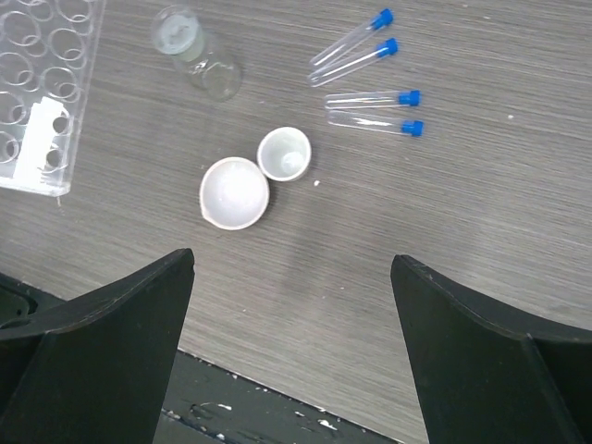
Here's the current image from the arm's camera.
Q1. If you faced the camera, which of your ears, right or left, would be nearer to the blue cap at x=385, y=18?
A1. left

Q2. Which side edge of the image is the blue cap at x=385, y=18 not close to, left or right?
A2. left

